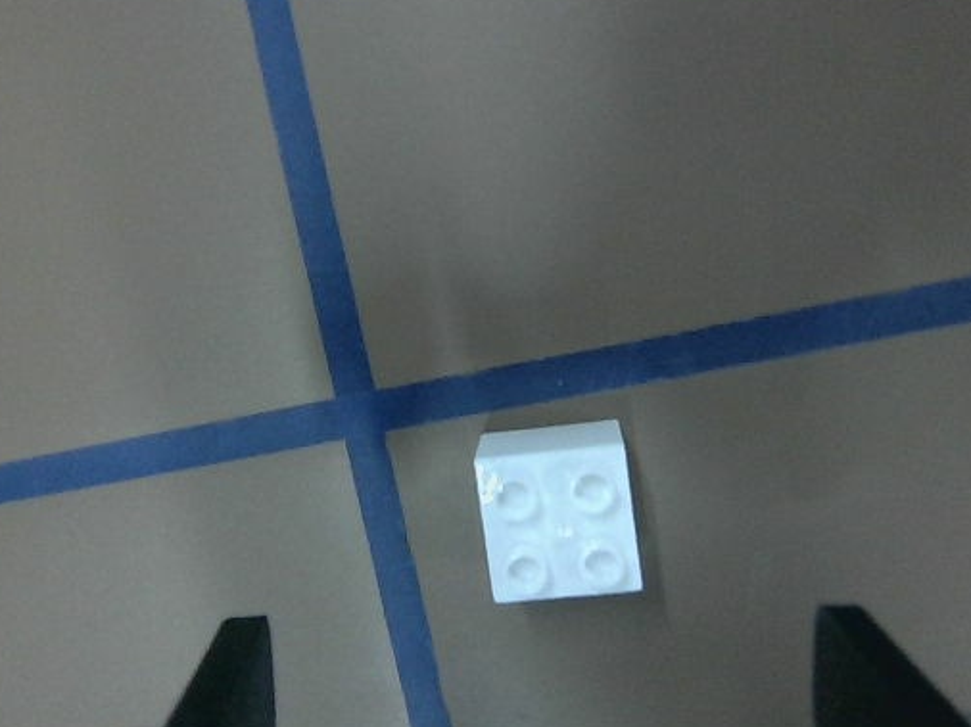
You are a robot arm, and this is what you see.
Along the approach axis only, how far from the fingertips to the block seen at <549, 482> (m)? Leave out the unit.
0.021
